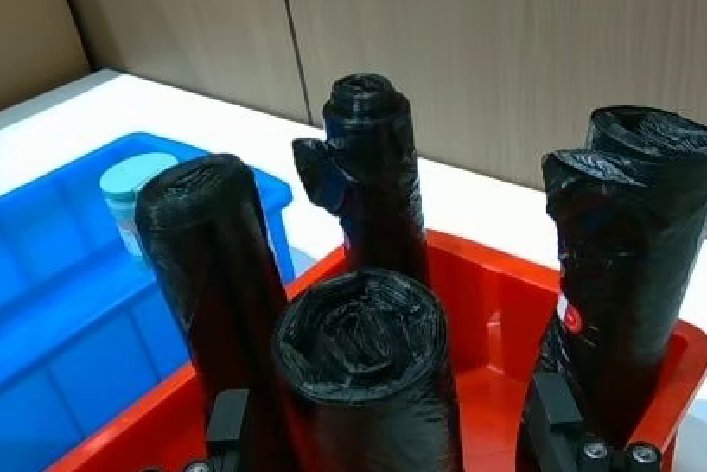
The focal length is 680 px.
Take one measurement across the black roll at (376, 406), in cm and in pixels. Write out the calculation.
True size ≈ 3.4 cm
Edges: (311, 416), (455, 396)
Size in the image = sqrt((455 - 311)^2 + (416 - 396)^2) = 145 px
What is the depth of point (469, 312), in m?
0.346
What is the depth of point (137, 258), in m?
0.445
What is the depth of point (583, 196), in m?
0.227
